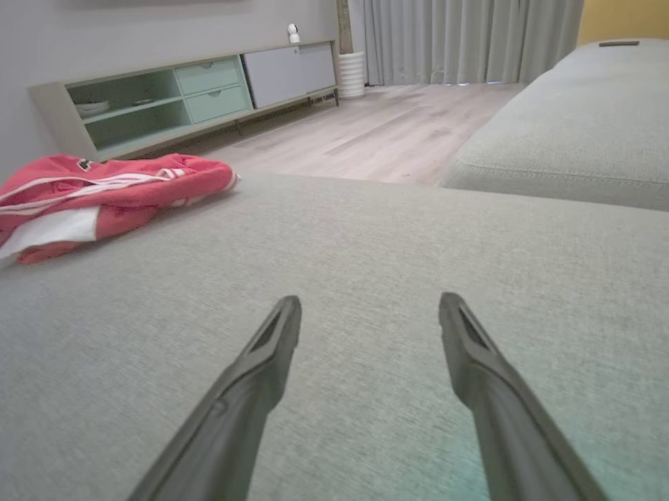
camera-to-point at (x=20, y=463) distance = 6.0 inches
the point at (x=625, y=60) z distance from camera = 39.7 inches
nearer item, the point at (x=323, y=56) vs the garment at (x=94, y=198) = the garment at (x=94, y=198)
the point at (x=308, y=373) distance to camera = 6.2 inches
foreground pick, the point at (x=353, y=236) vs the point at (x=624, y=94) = the point at (x=353, y=236)
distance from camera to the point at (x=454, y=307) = 3.7 inches
